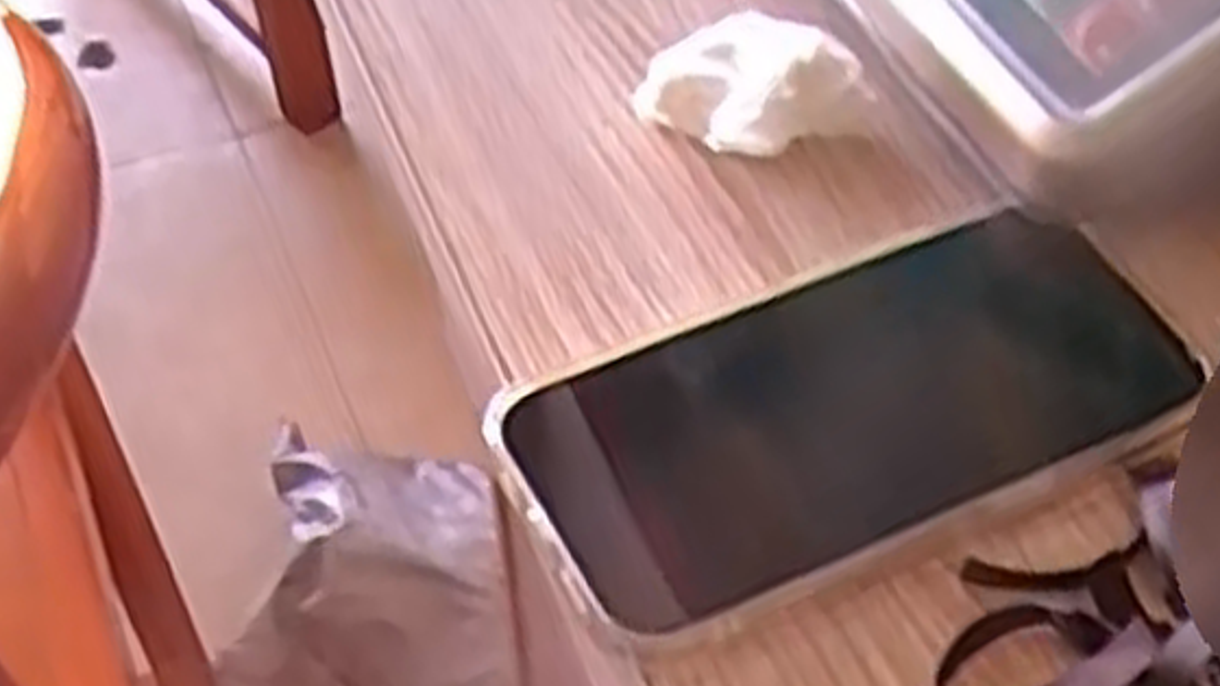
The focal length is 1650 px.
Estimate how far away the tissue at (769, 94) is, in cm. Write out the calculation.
Edges: (635, 114), (857, 58)
True size ~ 5.7 cm
Size in the image = sqrt((857 - 635)**2 + (114 - 58)**2) = 229 px
Depth = focal length * true size / size in the image = 1650 * 5.7 / 229 = 41.1 cm
